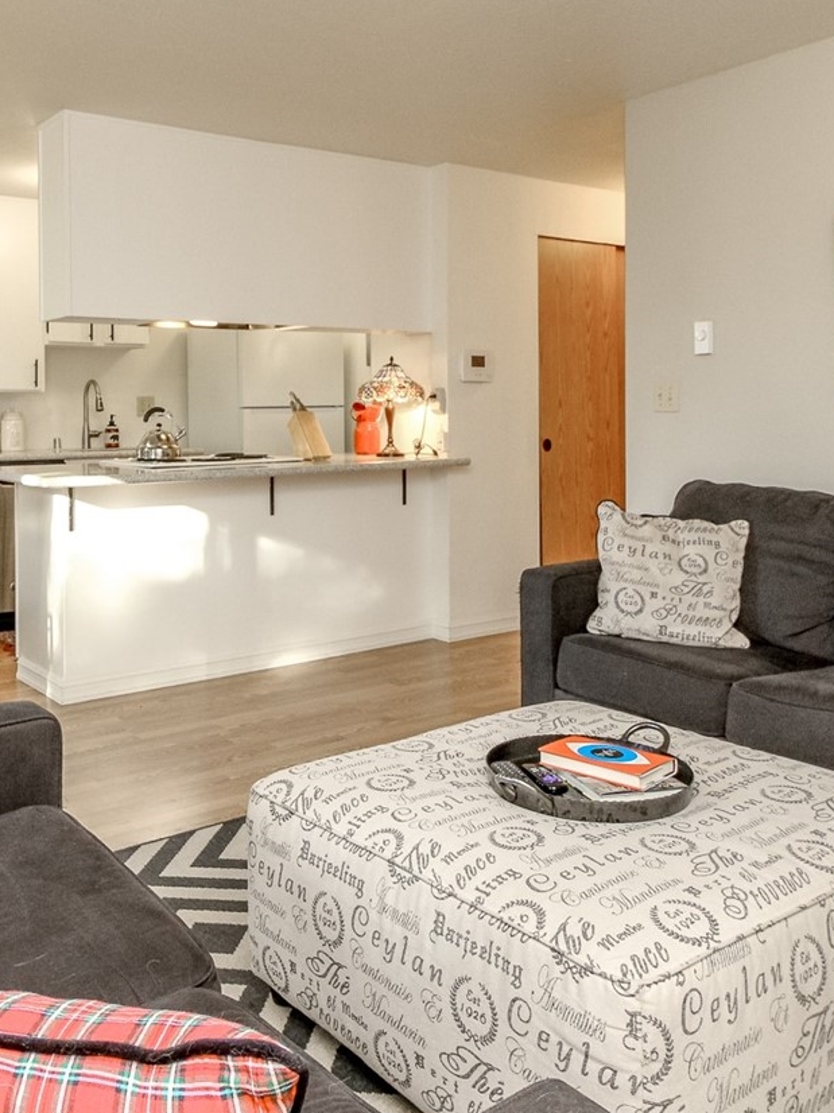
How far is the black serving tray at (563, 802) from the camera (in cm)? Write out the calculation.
Edge pixels: (493, 786), (691, 766)
Real span ≈ 33.8 cm
Span in pixels = √((691 - 493)² + (786 - 766)²) = 199 px
Focal length ≈ 1100 px
Depth = focal length × real span / span in pixels = 1100 × 33.8 / 199 = 186.8 cm
